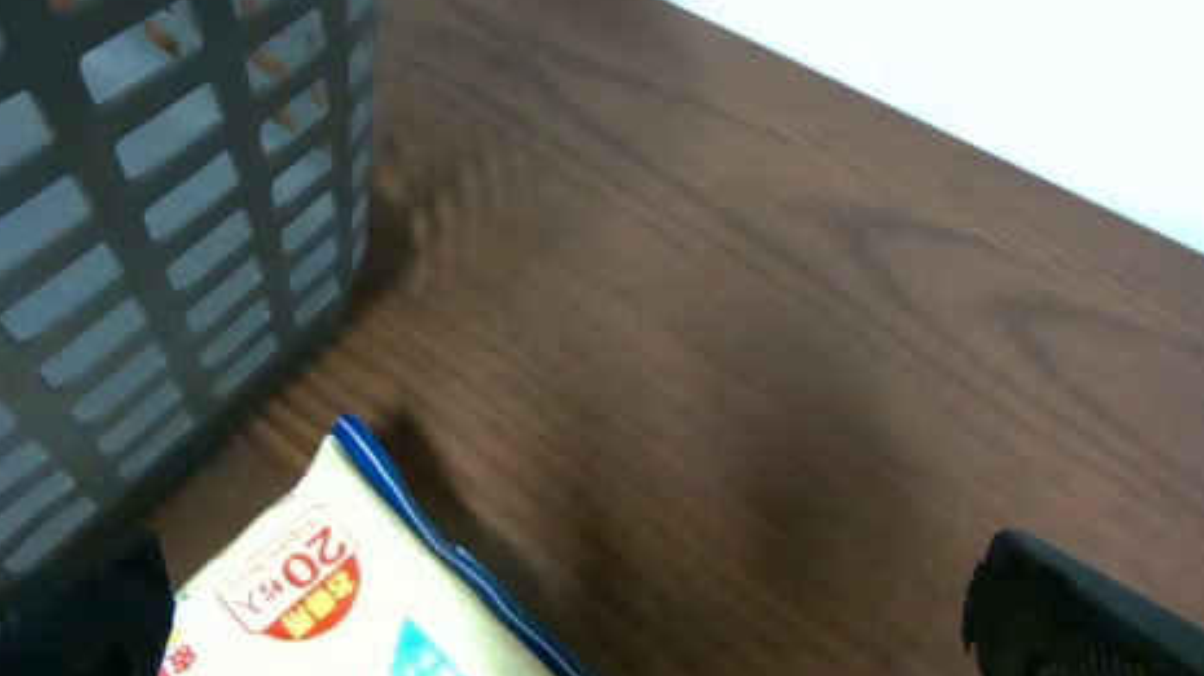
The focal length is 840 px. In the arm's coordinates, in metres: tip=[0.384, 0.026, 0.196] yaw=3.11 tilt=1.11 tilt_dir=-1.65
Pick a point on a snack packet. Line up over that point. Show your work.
Snack packet: at (356, 641)
Where the gripper would land: below the image
Error right in the image ≈ -0.040 m
Error up in the image ≈ 0.033 m
Image right, in the arm's axes = (cos(yaw), sin(yaw)) = (cos(3.11), sin(3.11)) = (-1.000, 0.032)
Image up, in the arm's axes = (-sin(yaw), cos(yaw)) = (-0.032, -1.000)
Move = error right × image right + error up × image up = -0.040 × (-1.000, 0.032) + 0.033 × (-0.032, -1.000) = (0.039, -0.034) m
Target = tip + move = (0.384, 0.026) + (0.039, -0.034) = (0.423, -0.008) m
Distance to move = √(0.039² + (-0.034)²) = 0.052 m
Lined up before moving (within 0.02 m)? 0.052 ≥ 0.02, so no
